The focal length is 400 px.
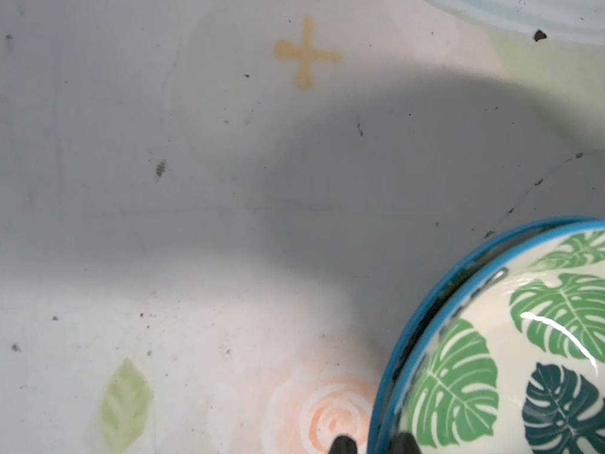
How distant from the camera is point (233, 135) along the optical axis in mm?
145

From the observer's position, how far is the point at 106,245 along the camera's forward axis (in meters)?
0.149

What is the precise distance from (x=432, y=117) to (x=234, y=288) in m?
0.095

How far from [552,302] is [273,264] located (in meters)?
0.103

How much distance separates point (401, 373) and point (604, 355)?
97 mm

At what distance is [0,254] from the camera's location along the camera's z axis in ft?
0.485

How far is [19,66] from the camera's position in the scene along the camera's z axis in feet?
0.461

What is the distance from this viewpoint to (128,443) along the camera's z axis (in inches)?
6.23

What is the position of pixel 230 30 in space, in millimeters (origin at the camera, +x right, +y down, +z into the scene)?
(-24, -63, 141)

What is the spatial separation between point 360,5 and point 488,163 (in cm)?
7.6

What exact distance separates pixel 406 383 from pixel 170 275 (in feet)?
0.305

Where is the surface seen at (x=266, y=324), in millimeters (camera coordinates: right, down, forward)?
(-12, 34, 155)

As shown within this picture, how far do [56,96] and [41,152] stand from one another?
17mm

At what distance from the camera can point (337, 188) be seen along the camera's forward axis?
149mm

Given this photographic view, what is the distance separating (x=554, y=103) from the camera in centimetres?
14.9

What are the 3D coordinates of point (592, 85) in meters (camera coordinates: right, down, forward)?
(0.123, -0.056, 0.148)

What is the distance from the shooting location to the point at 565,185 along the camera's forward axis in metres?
0.153

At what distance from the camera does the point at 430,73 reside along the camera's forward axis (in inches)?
5.72
